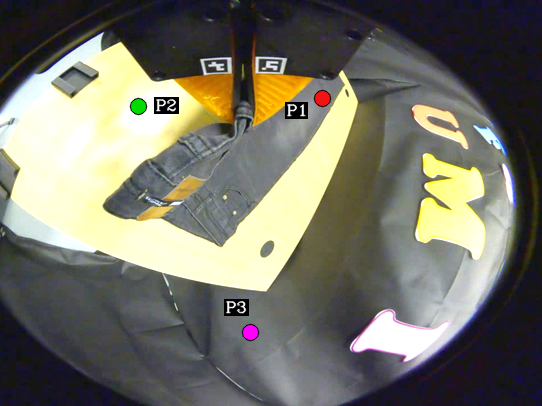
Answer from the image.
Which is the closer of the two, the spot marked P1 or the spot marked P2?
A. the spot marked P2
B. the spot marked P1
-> A.
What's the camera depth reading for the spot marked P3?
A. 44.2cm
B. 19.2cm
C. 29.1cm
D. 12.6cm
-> A.
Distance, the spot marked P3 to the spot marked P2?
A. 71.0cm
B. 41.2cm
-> A.
